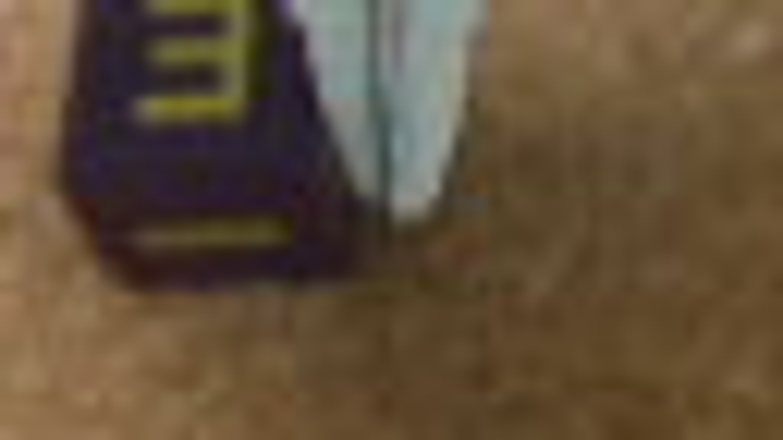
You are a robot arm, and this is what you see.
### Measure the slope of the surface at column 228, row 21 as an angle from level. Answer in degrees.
44

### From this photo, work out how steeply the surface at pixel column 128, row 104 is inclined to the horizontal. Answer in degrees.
66

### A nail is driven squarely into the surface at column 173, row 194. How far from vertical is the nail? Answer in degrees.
85

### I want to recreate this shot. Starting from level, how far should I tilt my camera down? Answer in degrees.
62

